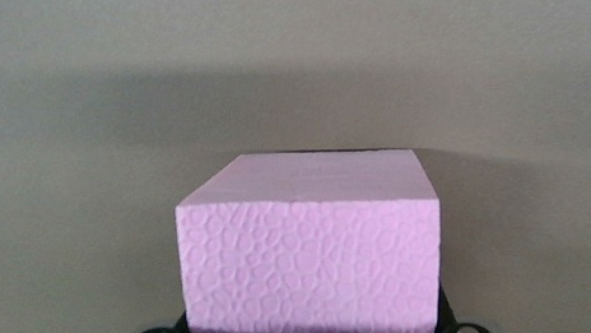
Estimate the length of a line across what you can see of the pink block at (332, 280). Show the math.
Physical size ≈ 5.7 cm
Edge pixels: (182, 280), (437, 280)
Size in pixels = 437 − 182 = 255 px
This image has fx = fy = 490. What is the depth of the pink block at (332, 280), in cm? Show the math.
Depth = focal length × physical size / size in pixels = 490 × 5.7 / 255 = 11.0 cm
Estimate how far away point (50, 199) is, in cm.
20.0
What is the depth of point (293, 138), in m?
0.18
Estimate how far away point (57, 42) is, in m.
0.19
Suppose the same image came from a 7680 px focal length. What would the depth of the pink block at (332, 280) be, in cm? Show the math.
Depth = focal length × physical size / size in pixels = 7680 × 5.7 / 255 = 171.7 cm
